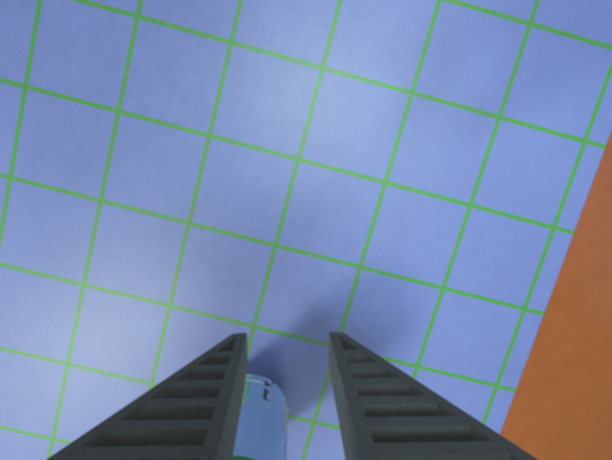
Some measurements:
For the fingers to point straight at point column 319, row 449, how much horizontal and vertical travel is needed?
right: 2.3 centimetres and down: 14.4 centimetres
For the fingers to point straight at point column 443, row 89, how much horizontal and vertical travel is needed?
right: 9.9 centimetres and up: 10.7 centimetres
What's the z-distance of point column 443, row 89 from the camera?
24.4 centimetres
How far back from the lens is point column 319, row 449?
27.7 centimetres
